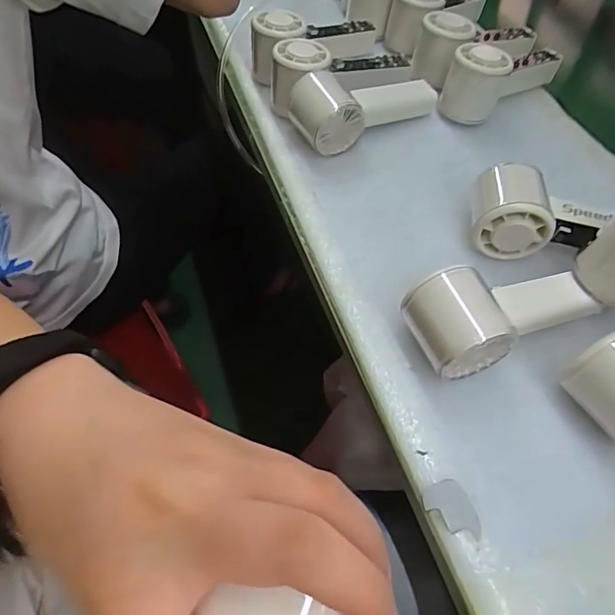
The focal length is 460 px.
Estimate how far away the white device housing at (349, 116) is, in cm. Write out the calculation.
Edge pixels: (289, 97), (433, 110)
Real size: about 14.2 cm
Apparent size = sqrt((433 - 289)^2 + (110 - 97)^2) = 145 px
Distance = focal length * real size / apparent size = 460 * 14.2 / 145 = 45.0 cm
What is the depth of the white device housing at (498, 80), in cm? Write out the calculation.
Edge pixels: (445, 80), (552, 80)
Real size: about 11.3 cm
Apparent size = 552 - 445 = 107 px
Distance = focal length * real size / apparent size = 460 * 11.3 / 107 = 48.6 cm
